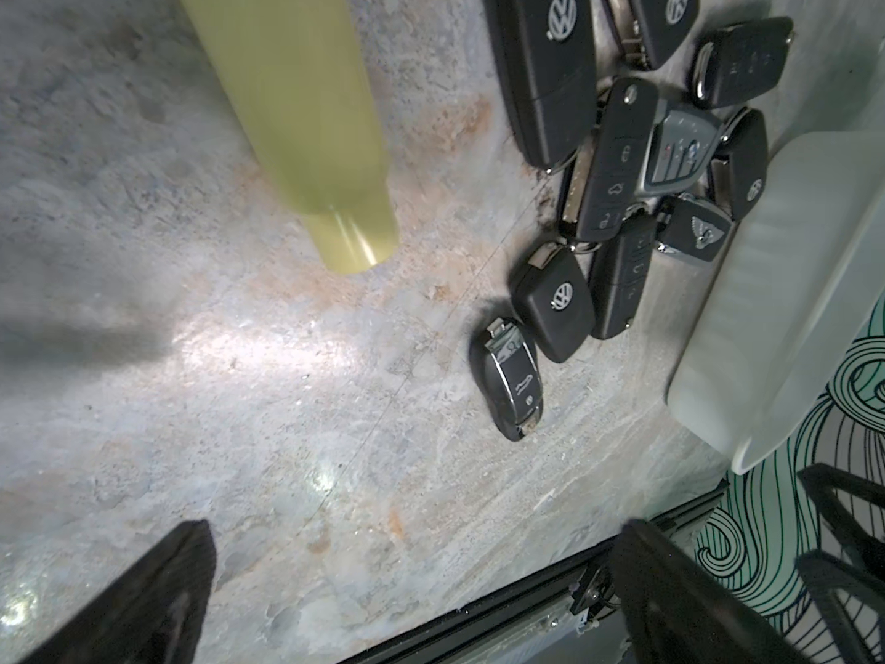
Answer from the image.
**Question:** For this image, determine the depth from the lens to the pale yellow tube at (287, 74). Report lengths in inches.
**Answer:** About 3.3 inches

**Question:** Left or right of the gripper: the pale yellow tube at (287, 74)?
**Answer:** Left

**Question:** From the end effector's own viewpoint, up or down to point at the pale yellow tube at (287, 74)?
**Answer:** Up

